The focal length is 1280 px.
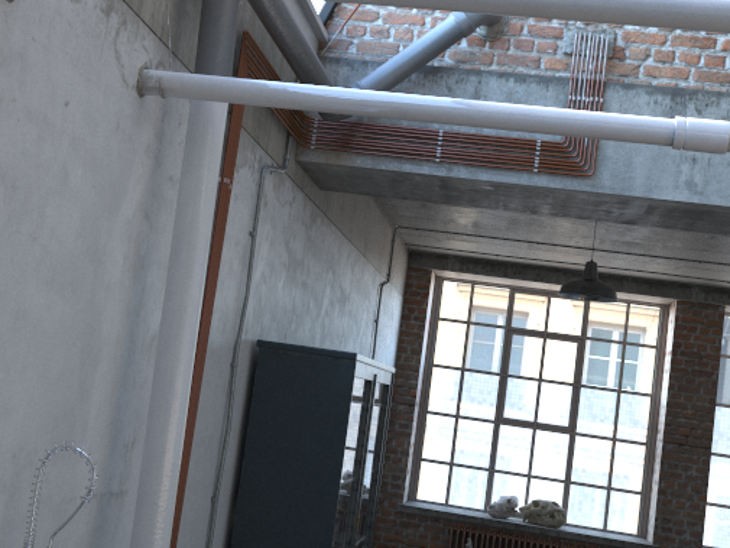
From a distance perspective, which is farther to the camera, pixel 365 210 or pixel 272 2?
pixel 365 210

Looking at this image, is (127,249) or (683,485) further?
(683,485)

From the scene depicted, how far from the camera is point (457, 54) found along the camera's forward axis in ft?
25.8

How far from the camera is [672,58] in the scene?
7.72m

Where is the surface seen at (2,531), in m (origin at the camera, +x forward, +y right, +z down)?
(3.86, -1.10, 0.78)

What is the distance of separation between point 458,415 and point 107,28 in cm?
1280

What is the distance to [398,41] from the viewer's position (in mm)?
7914

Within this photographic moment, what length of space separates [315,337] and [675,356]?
7369 mm

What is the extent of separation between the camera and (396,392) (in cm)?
1593

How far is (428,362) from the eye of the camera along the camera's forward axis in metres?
16.6

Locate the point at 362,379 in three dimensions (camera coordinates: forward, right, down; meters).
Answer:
(7.78, -0.02, 0.63)

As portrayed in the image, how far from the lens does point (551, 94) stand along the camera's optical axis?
7669mm

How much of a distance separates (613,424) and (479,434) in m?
1.66

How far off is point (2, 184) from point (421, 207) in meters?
8.90

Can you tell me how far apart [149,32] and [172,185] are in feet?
2.54

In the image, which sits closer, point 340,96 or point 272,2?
point 340,96

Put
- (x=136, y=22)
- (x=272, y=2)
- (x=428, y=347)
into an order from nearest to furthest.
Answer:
(x=136, y=22), (x=272, y=2), (x=428, y=347)

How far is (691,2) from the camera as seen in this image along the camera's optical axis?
10.3 feet

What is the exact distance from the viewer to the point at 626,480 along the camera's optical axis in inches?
641

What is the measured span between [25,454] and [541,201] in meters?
4.83

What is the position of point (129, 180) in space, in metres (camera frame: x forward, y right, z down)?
(4.65, -0.87, -0.35)

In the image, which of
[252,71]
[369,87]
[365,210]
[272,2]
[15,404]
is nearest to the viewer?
[15,404]

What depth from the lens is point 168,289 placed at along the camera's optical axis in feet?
15.7
